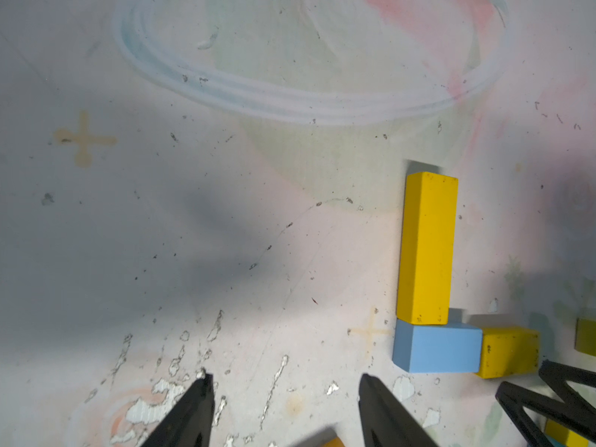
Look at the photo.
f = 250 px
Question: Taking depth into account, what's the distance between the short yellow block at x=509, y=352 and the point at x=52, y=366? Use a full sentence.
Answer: The point at x=52, y=366 lies at a distance from the short yellow block at x=509, y=352 of about 277 millimeters.

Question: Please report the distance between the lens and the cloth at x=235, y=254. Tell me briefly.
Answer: I can't spot any cloth.

